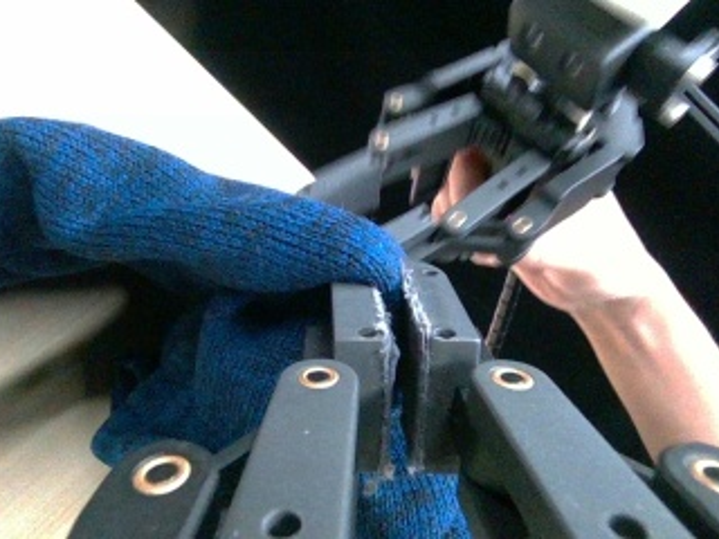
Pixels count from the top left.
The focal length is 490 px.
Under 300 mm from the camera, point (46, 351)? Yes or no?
yes
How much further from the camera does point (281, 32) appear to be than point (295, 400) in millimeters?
1183 mm
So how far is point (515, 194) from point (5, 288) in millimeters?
215 mm
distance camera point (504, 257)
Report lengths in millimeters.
177 mm
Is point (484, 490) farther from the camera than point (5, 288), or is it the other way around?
point (5, 288)
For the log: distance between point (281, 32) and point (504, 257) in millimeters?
1259 mm
